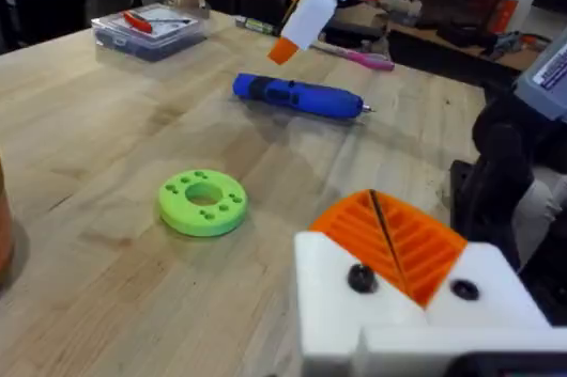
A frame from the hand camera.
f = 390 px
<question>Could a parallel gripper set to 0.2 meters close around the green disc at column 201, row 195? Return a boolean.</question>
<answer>true</answer>
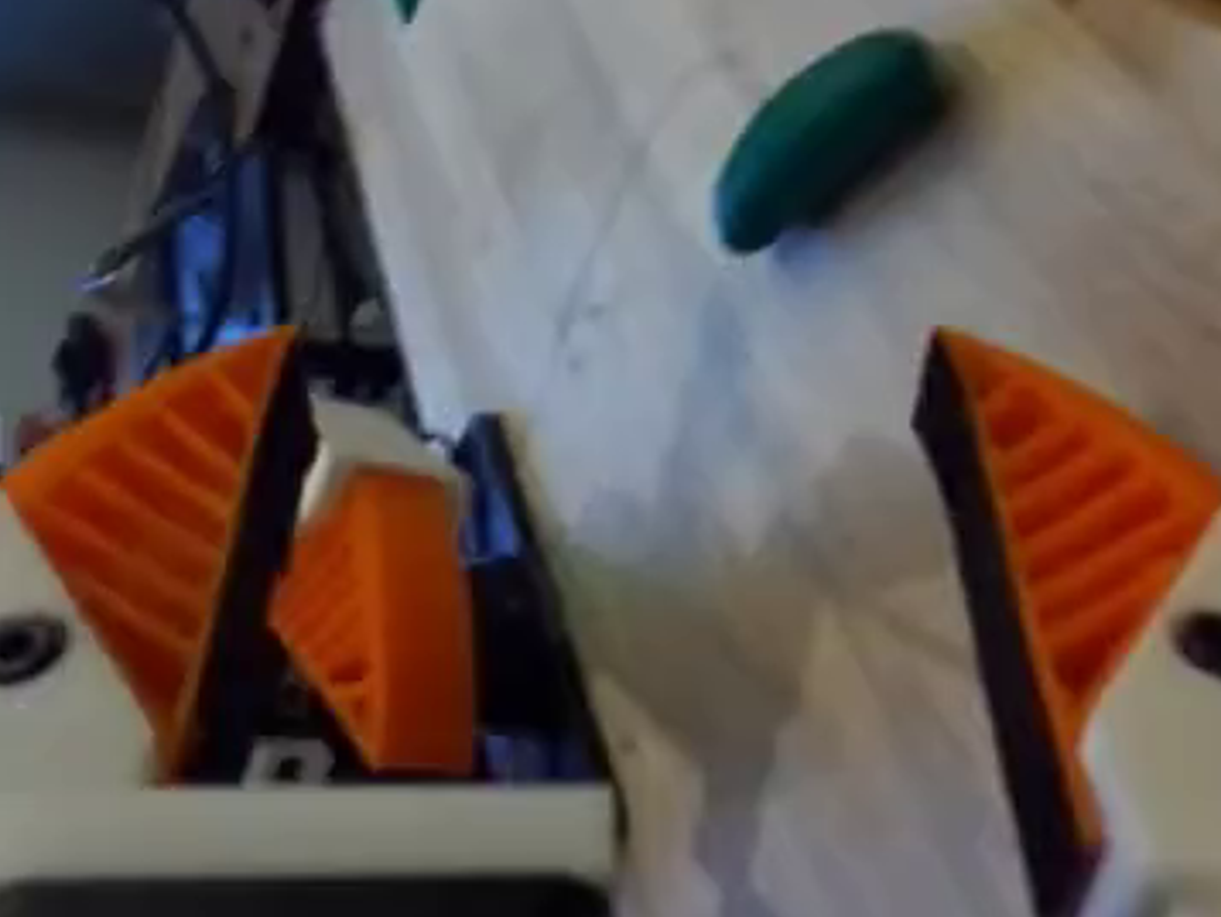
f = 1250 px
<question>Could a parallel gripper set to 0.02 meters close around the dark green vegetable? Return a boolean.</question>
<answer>false</answer>
